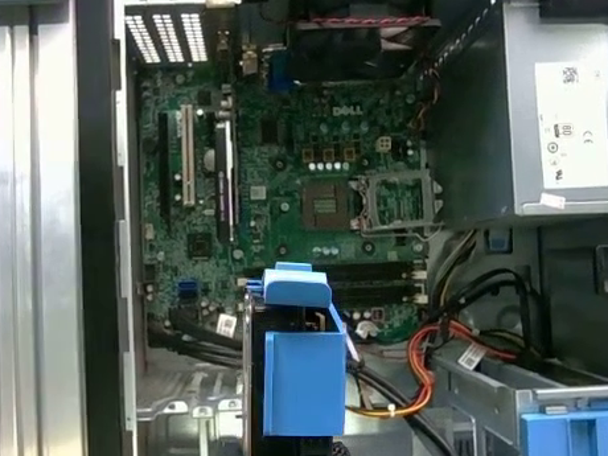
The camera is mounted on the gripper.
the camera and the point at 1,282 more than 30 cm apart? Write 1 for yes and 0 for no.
1
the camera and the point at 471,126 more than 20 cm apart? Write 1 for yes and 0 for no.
1
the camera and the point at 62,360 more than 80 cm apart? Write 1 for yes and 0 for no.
0
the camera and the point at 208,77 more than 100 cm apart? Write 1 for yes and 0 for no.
0
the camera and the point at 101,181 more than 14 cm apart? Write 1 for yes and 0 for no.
1
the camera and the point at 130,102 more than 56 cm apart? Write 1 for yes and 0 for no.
0
